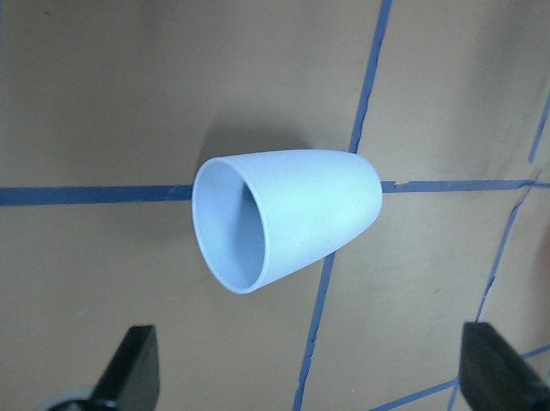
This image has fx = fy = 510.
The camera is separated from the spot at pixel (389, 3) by 35.4 cm.
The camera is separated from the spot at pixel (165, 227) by 33.0 cm.
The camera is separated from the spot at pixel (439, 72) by 39.6 cm.
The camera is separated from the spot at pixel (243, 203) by 33.2 cm.
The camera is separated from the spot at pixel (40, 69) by 26.8 cm.
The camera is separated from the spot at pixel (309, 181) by 29.9 cm.
